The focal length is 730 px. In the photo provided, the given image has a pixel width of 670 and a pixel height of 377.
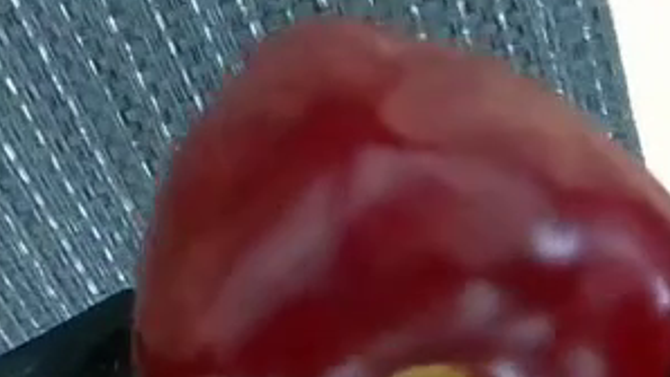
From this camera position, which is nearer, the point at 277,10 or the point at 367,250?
the point at 367,250

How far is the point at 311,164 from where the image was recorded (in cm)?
7.3

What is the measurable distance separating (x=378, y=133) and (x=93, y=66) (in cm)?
7.1

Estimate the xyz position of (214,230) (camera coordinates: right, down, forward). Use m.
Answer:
(-0.013, 0.004, 0.076)

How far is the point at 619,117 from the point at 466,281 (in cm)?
8.4

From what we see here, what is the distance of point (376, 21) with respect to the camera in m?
0.128

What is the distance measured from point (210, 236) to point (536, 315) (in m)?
0.033

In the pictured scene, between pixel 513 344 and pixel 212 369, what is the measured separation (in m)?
0.030

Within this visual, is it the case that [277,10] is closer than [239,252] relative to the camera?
No

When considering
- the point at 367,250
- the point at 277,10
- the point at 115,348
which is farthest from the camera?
the point at 277,10

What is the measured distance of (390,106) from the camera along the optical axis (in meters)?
0.076

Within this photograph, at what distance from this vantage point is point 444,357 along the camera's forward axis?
7.1 centimetres

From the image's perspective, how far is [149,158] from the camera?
0.436 ft

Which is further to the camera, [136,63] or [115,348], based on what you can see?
[136,63]

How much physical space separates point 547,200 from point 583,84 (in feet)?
0.242

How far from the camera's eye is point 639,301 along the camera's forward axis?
7.1cm

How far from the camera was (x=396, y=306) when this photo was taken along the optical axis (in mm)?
70

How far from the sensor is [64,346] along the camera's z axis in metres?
0.084

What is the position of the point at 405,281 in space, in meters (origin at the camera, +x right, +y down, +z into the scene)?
(0.007, 0.009, 0.070)

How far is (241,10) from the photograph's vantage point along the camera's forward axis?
125 mm

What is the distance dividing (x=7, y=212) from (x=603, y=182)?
0.106m

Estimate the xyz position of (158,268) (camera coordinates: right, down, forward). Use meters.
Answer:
(-0.019, 0.009, 0.079)

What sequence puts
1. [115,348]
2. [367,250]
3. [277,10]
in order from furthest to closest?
[277,10] > [115,348] > [367,250]
